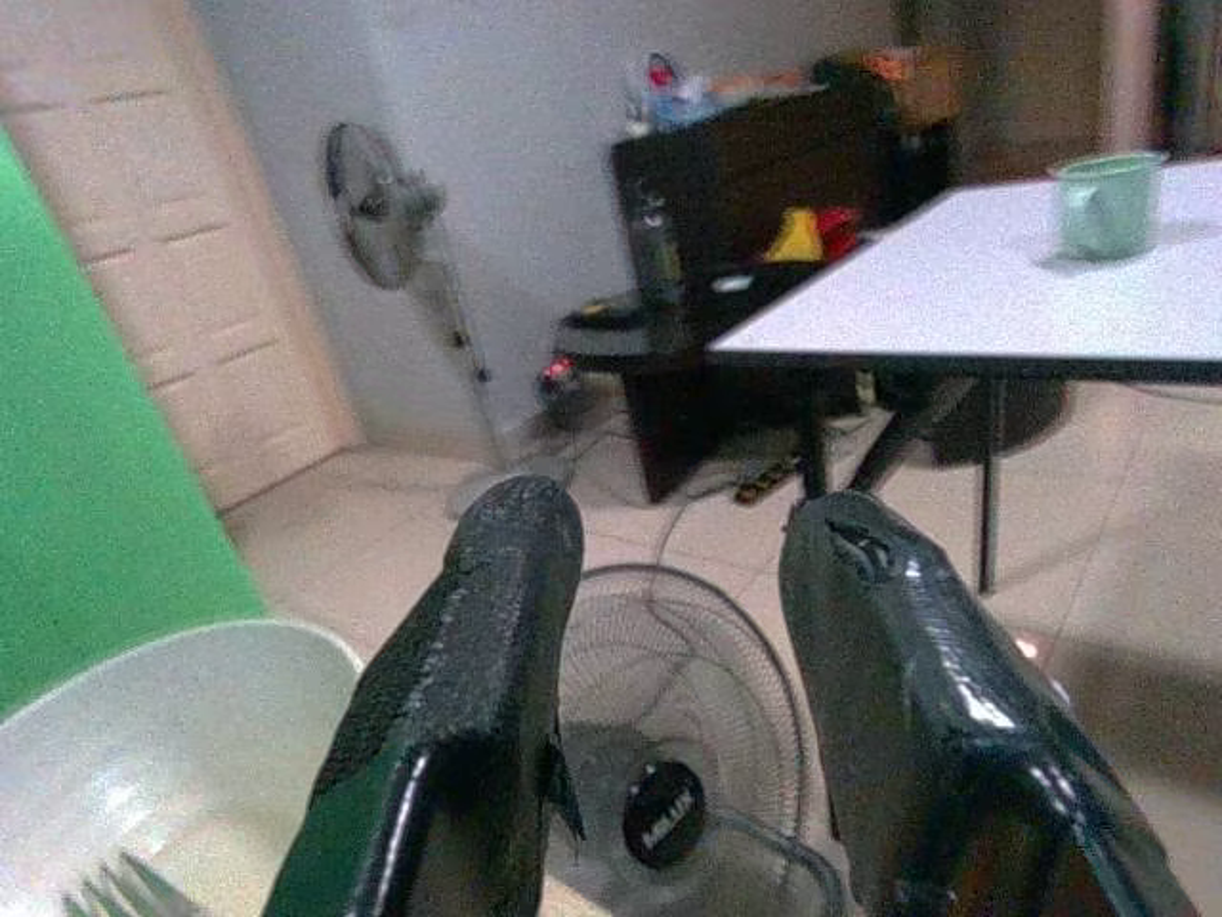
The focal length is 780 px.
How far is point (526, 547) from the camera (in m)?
0.08
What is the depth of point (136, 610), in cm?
36.3
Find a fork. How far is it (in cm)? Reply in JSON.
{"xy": [134, 889], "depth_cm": 25.4}
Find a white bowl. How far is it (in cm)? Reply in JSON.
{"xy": [176, 755], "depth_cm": 28.0}
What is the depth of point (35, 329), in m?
0.32
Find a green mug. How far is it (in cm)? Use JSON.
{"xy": [1104, 191], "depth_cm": 67.2}
